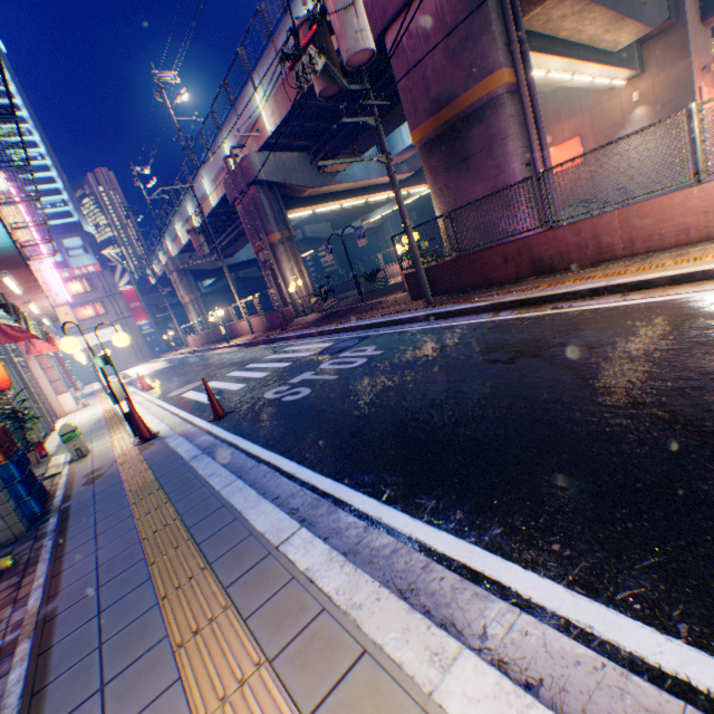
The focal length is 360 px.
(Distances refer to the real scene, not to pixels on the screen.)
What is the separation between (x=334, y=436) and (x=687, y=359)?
12.0ft

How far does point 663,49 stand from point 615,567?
27503 mm

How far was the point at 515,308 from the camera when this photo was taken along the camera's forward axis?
733cm

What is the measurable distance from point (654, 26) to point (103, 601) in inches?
994

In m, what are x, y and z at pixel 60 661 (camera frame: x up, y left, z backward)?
(-1.80, 1.75, -2.11)

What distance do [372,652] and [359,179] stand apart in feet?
83.2

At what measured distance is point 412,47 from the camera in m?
10.3

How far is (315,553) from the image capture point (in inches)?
88.5

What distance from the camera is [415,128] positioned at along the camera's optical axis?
11.3 metres

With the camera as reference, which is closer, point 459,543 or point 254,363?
point 459,543

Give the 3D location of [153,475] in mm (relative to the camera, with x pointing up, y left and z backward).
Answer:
(-1511, 2589, -4539)

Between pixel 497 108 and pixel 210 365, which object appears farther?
pixel 210 365

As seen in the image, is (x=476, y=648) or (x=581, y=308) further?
(x=581, y=308)

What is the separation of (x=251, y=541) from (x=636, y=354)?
4.15m

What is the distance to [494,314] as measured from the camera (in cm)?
753

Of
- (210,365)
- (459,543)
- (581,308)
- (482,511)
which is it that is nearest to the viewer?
(459,543)

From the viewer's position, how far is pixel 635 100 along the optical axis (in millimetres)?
19375

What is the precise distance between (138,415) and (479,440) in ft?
19.4

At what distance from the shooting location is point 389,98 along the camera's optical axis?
1612 centimetres

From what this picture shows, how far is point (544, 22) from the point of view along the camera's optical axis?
11.5 m

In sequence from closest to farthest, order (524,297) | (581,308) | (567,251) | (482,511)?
(482,511), (581,308), (524,297), (567,251)

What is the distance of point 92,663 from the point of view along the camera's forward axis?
202 cm

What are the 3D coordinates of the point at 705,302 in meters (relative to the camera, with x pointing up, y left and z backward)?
(0.67, -4.34, -4.45)
